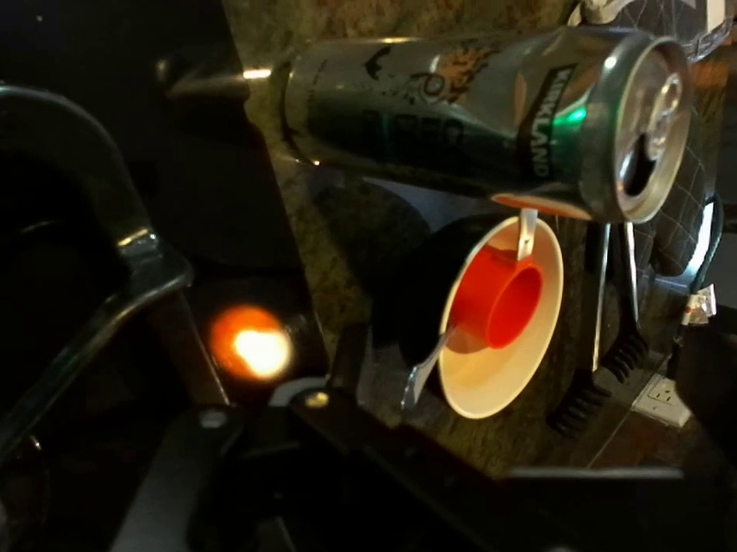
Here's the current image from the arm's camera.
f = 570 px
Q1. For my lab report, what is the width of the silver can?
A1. 2.1 inches.

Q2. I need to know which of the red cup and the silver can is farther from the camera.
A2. The red cup.

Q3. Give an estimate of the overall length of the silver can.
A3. 6.2 inches.

